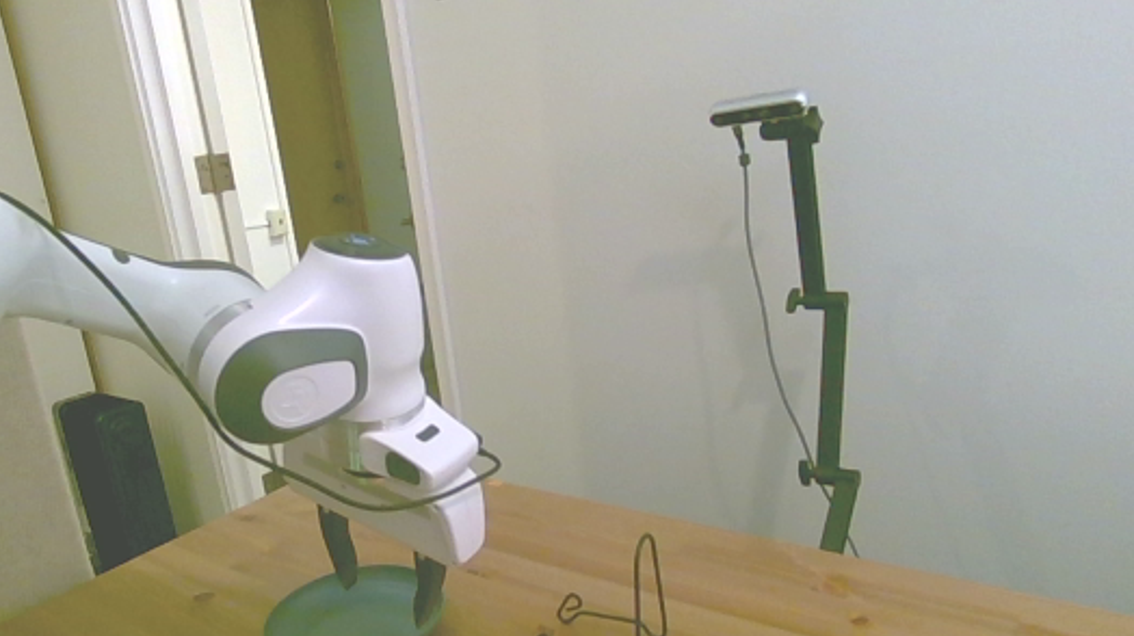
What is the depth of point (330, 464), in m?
0.729
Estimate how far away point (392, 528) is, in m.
0.709
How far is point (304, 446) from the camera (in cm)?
73.6
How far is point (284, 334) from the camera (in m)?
0.568
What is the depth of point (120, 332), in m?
0.616
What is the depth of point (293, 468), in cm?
75.8
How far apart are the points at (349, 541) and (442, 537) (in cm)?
14.2
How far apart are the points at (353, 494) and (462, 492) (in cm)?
11.1
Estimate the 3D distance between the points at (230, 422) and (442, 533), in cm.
19.6
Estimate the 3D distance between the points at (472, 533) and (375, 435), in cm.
11.1
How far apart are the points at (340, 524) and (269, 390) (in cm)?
24.0
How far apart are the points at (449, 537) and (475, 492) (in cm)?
4.1
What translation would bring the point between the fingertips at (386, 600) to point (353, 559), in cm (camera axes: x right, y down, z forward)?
-3.1, -3.6, 0.9
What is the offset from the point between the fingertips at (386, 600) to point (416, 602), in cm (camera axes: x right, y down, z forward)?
3.1, -1.1, -4.4
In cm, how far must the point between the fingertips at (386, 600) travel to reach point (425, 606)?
5.8
